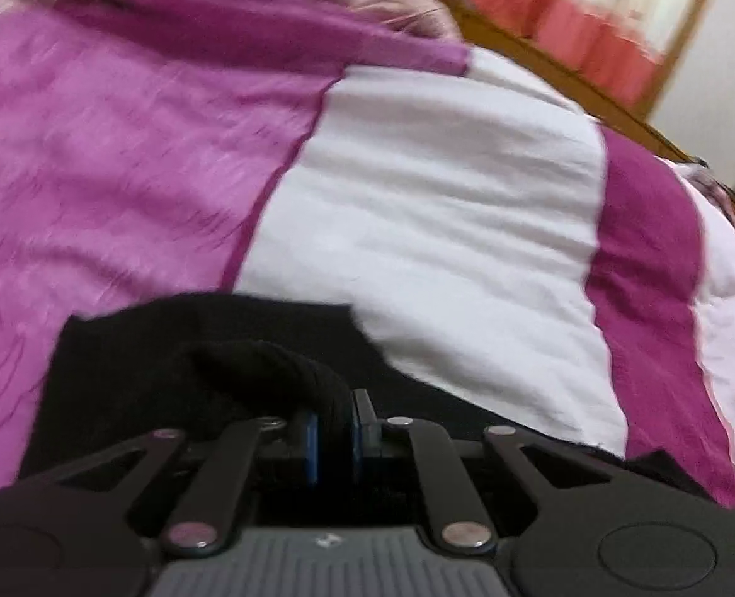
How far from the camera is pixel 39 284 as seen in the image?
0.621ft

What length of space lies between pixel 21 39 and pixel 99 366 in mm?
402

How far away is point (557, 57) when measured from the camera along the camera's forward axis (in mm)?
2148

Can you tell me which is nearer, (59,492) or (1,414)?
(59,492)

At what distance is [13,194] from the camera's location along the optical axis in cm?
22.0

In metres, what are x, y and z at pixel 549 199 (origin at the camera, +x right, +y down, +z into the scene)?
(0.185, -0.098, 0.446)

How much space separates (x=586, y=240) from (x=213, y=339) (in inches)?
14.93

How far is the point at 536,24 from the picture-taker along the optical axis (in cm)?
210.1

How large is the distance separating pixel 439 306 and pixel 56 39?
49.1 cm

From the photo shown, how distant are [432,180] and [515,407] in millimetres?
237

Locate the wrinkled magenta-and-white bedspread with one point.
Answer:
(417, 201)

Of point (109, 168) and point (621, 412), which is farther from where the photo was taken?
point (621, 412)

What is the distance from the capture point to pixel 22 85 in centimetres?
29.7

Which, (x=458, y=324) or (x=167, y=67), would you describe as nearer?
(x=458, y=324)

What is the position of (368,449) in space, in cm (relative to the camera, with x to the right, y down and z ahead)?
(0.1, 3.4, 10.1)

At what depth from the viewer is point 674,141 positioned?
7.658ft

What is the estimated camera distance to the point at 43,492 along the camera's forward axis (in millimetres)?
59

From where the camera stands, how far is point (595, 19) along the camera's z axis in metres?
2.015
